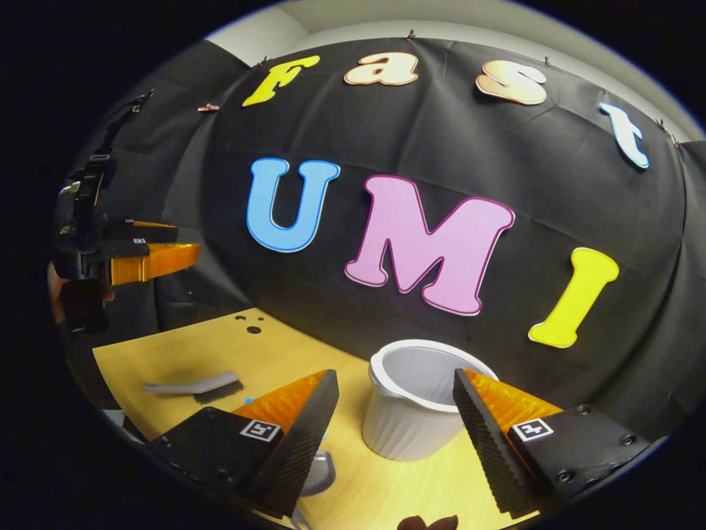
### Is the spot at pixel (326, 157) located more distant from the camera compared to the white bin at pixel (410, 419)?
yep

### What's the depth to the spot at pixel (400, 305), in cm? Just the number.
59.5

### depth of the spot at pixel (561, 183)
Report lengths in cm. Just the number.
34.0

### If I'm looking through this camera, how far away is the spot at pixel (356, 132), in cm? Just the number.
54.8

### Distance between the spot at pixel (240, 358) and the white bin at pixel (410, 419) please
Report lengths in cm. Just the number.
53.3

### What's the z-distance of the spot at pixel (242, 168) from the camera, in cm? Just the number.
77.3

